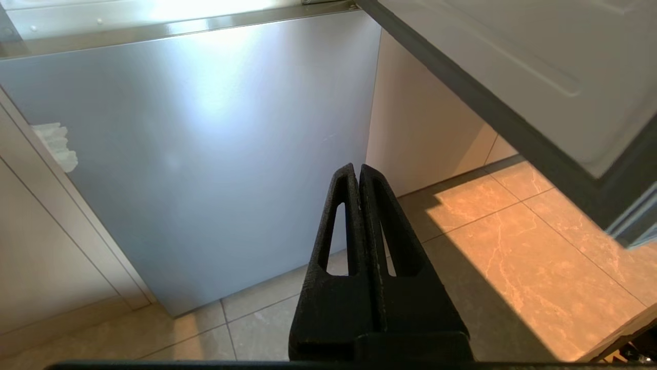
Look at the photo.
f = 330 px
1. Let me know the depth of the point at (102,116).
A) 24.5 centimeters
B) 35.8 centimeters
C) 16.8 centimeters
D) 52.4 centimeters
D)
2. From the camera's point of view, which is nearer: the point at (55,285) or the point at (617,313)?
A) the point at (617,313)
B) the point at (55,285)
B)
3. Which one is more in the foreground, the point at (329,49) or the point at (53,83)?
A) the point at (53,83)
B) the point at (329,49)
A)
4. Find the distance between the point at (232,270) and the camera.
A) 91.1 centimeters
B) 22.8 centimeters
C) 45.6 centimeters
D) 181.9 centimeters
A)
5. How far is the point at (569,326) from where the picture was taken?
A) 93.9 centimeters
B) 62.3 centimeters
A)
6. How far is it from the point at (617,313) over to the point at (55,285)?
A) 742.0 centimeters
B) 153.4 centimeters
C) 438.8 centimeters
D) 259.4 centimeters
B)
